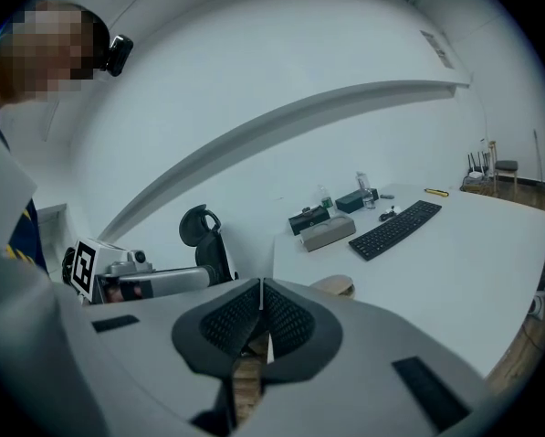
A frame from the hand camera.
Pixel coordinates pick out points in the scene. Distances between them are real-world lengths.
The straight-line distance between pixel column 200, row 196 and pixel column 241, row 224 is 14.4 inches.
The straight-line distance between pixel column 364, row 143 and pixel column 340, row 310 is 44.5 inches.
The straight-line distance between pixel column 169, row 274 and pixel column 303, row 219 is 31.2 inches.
